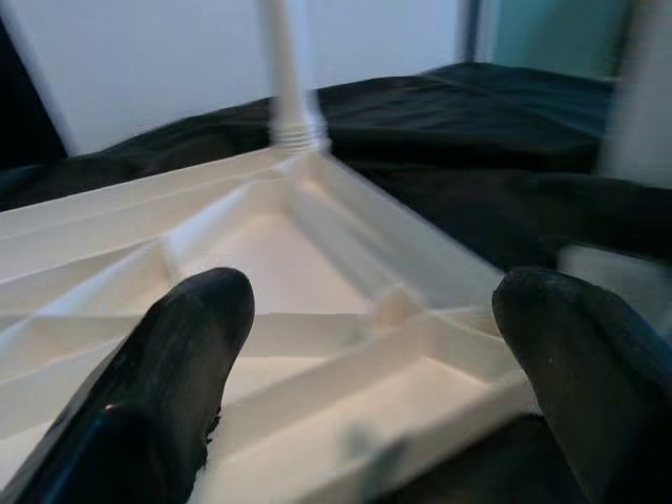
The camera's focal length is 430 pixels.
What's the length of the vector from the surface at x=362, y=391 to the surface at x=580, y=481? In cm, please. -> 14.2 cm
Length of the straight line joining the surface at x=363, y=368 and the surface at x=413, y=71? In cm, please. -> It's about 76.9 cm.
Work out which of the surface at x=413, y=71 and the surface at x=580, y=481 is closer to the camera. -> That would be the surface at x=580, y=481.
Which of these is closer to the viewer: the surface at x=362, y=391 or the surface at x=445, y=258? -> The surface at x=362, y=391 is closer.
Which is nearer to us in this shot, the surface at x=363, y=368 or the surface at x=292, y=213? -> The surface at x=363, y=368 sits closer.
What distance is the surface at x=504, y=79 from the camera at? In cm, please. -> Roughly 77.1 cm.
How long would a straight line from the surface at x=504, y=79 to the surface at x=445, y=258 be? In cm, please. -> Close to 64.4 cm.
